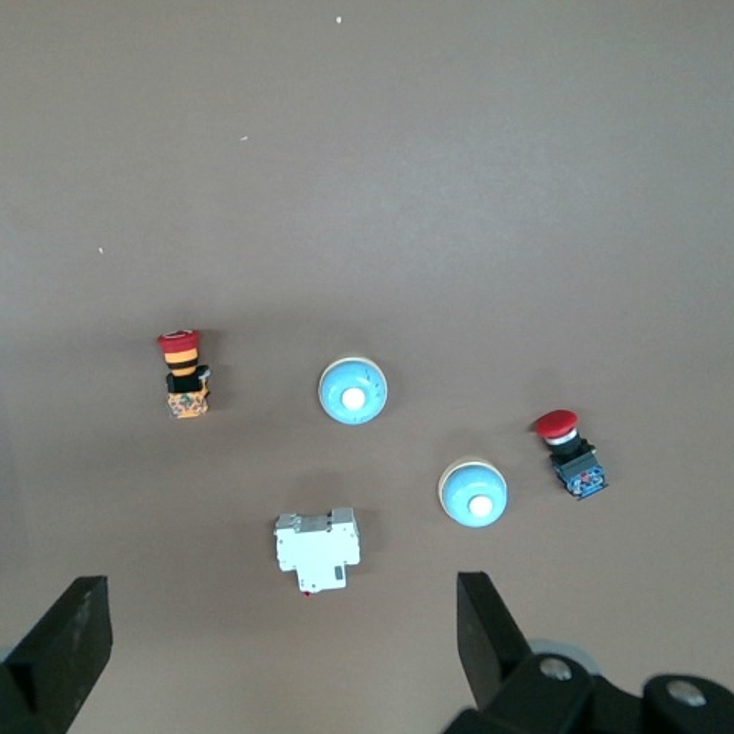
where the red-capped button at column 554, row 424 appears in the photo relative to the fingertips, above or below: above
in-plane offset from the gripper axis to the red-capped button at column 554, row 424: right by 0.229 metres, then down by 0.035 metres
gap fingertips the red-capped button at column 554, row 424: 0.441 metres
